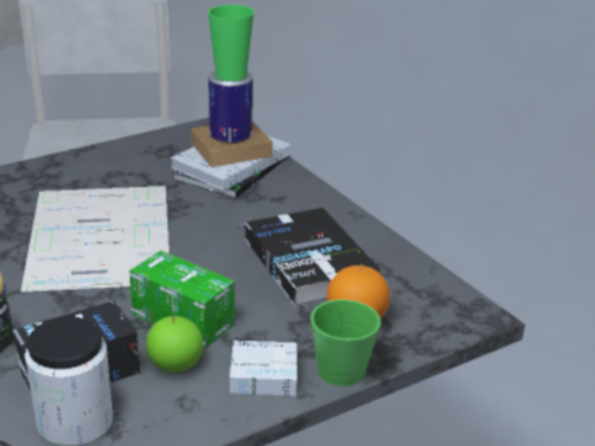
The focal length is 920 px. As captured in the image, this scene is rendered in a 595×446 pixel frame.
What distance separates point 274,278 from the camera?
1.325 metres

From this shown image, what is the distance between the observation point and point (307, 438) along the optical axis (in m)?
2.312

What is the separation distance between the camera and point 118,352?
3.599 ft

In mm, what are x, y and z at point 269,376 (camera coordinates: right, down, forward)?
(-33, 184, 1095)

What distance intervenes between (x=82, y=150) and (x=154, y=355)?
2.200ft

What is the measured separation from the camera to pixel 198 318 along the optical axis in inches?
45.70

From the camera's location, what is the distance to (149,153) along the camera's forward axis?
5.463 feet

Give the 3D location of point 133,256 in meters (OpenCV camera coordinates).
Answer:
(-0.245, 0.050, 1.364)

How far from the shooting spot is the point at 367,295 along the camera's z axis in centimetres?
118.7

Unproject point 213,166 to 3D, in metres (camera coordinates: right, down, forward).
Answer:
(-0.142, -0.095, 1.550)

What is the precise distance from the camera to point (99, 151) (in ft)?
5.460

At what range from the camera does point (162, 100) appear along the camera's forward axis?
2808 mm

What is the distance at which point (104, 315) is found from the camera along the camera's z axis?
112.2 cm
